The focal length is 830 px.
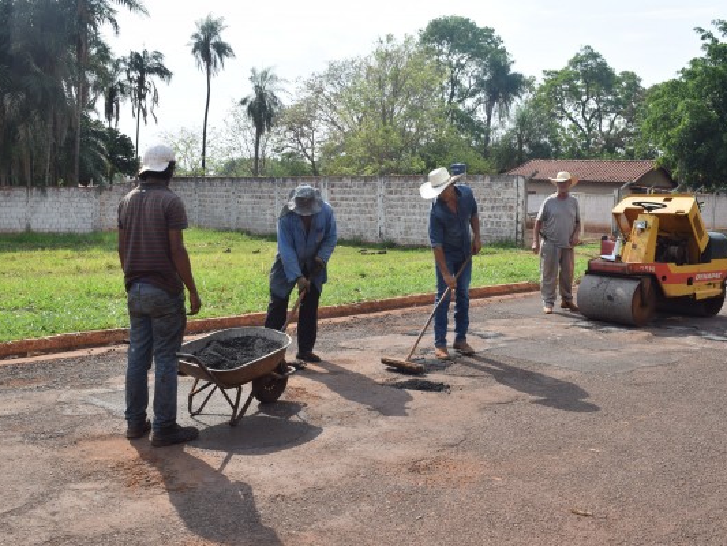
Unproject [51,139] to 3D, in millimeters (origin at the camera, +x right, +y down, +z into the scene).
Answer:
(-12157, -5178, 32652)

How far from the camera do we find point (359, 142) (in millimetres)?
43385

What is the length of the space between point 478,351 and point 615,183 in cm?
3391

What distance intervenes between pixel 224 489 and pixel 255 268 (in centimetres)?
1183

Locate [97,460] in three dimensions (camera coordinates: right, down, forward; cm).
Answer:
(-165, 116, 519)

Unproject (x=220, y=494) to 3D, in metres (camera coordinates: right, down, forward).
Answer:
(-0.79, 1.23, 4.64)

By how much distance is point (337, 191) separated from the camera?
26.9m

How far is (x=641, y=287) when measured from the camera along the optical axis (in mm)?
10130

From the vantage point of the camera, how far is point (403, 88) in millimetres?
44064

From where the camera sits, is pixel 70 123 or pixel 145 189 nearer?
pixel 145 189

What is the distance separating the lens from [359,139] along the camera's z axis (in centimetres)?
4332

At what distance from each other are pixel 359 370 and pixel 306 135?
145 feet

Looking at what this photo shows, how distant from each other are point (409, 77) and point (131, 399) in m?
39.8

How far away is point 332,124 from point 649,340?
41.0 metres

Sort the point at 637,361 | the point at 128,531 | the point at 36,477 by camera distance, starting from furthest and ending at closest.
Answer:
the point at 637,361 → the point at 36,477 → the point at 128,531

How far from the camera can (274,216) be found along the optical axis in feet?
98.5

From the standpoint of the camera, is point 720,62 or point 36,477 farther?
point 720,62

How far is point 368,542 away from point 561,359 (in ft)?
15.3

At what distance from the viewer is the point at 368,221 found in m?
26.0

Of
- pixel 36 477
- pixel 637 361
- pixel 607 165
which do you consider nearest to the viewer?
pixel 36 477

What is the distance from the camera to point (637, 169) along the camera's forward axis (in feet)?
135

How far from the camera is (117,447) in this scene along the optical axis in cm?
547

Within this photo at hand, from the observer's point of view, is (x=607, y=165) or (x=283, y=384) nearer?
(x=283, y=384)
